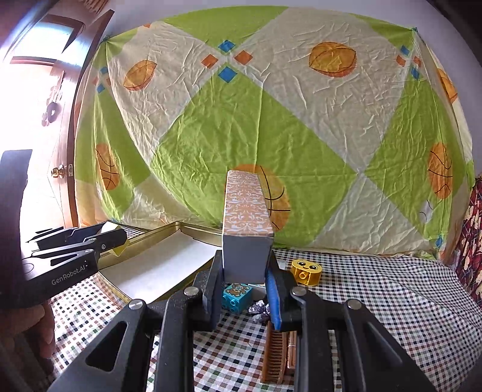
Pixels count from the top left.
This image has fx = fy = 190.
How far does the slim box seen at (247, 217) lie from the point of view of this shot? 9.5 cm
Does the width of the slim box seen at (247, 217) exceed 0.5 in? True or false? True
